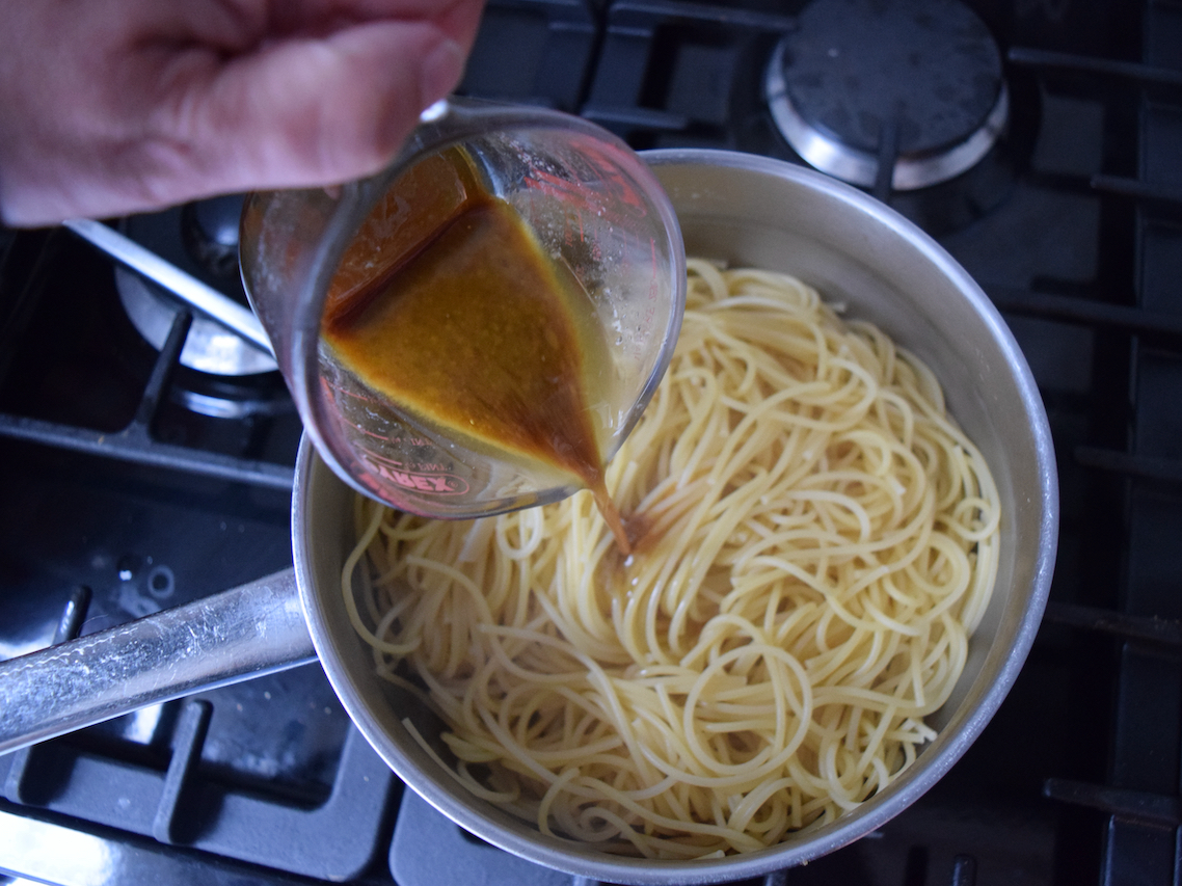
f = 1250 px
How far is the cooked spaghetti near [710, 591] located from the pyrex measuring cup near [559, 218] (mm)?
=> 107
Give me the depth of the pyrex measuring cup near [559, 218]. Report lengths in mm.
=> 285
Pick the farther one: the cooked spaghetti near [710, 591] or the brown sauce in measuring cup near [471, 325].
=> cooked spaghetti
